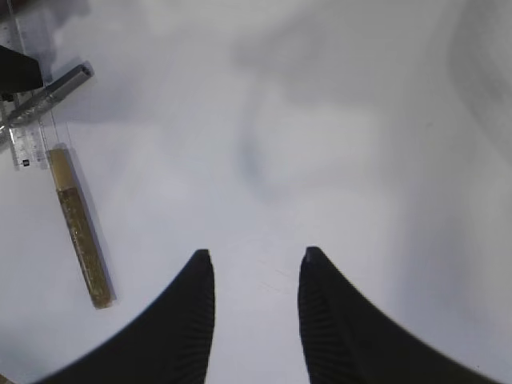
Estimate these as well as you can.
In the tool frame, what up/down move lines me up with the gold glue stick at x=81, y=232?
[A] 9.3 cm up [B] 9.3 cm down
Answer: [B]
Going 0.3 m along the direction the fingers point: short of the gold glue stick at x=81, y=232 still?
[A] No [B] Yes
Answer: [A]
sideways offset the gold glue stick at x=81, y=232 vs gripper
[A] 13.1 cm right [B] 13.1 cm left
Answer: [B]
